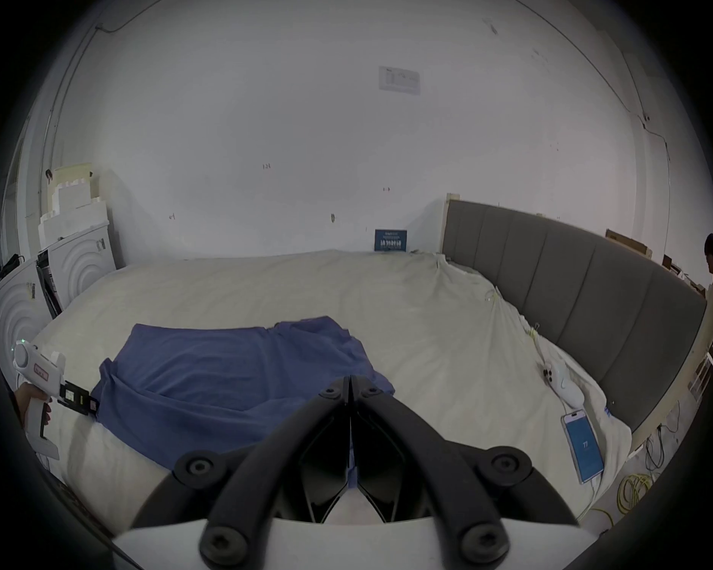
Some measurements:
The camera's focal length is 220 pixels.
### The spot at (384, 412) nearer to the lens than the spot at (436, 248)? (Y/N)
Y

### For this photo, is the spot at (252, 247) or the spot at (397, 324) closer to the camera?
That would be the spot at (397, 324).

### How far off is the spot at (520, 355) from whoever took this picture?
Roughly 0.379m from the viewpoint.

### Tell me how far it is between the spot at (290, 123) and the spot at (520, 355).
Estimated: 1.277m.

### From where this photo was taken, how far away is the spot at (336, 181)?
The camera is 0.997m from the spot at (336, 181).

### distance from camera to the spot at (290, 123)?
I'd say 0.844m.

